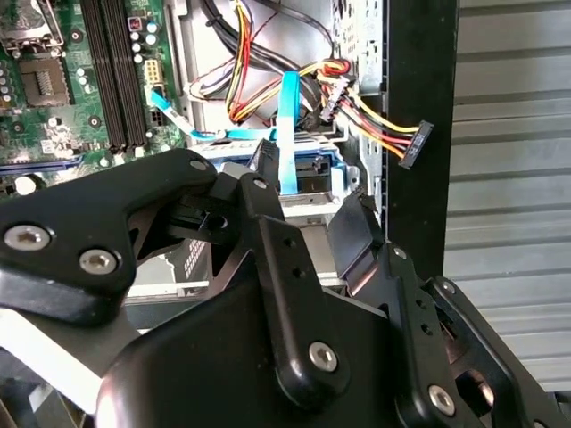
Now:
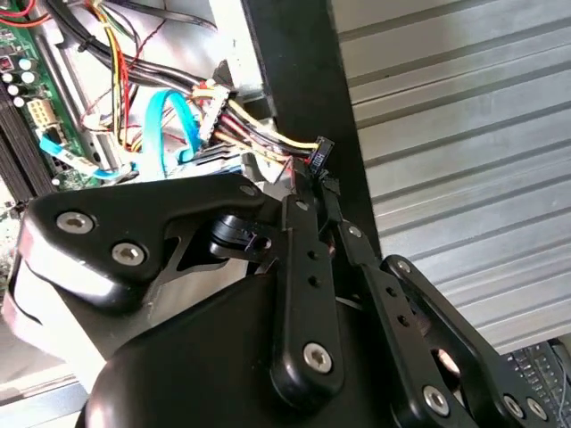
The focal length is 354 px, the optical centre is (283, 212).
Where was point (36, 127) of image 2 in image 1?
[144, 83]
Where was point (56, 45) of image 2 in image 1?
[179, 17]
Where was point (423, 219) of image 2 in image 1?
[464, 244]
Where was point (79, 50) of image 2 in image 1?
[207, 24]
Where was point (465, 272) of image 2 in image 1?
[492, 304]
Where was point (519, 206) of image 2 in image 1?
[560, 253]
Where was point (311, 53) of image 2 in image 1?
[431, 65]
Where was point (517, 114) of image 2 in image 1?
out of view
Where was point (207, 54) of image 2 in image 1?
[307, 50]
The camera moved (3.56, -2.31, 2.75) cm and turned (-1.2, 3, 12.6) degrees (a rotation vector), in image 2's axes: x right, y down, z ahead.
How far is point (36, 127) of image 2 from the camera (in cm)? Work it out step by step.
Same point in image 1: (144, 83)
Lens distortion: small
Without the rotation = (144, 83) rotated by (1.2, -3, -12.6) degrees = (95, 108)
Disparity in x = 95 - 36 = 59 px
Pixels from centre = 95 - 283 = -188 px
Depth = (focal length · move right - pixels from centre · move ahead) / disparity = (354 · 3.56 - (-188) · 2.75) / 59 = (1260.24 - (-517)) / 59 = 1777.24 / 59 = 30.1 cm
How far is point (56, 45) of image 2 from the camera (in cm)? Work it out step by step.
Same point in image 1: (179, 17)
Lens distortion: small
Without the rotation = (179, 17) rotated by (1.2, -3, -12.6) degrees = (115, 34)
Disparity in x = 115 - 56 = 59 px
Pixels from centre = 115 - 283 = -168 px
Depth = (focal length · move right - pixels from centre · move ahead) / disparity = (354 · 3.56 - (-168) · 2.75) / 59 = (1260.24 - (-462)) / 59 = 1722.24 / 59 = 29.2 cm
